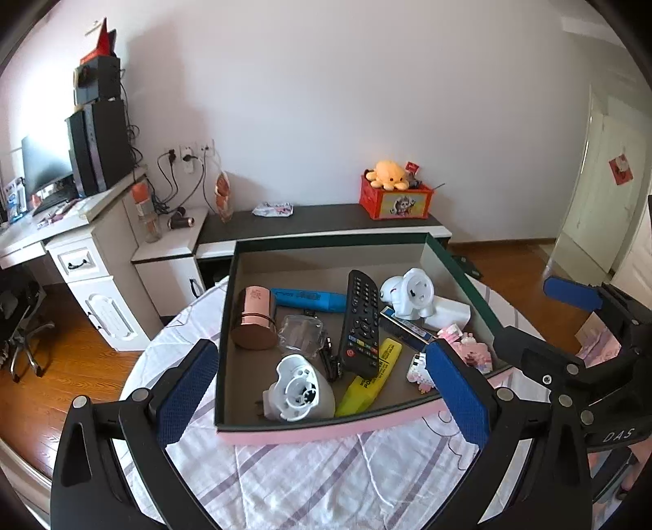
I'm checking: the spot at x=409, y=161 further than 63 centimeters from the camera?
Yes.

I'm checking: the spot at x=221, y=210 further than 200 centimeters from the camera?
No.

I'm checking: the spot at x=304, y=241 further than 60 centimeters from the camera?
No.

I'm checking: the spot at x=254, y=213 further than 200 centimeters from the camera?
No.

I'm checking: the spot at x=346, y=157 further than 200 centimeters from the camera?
No.

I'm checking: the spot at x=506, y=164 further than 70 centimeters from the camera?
Yes.

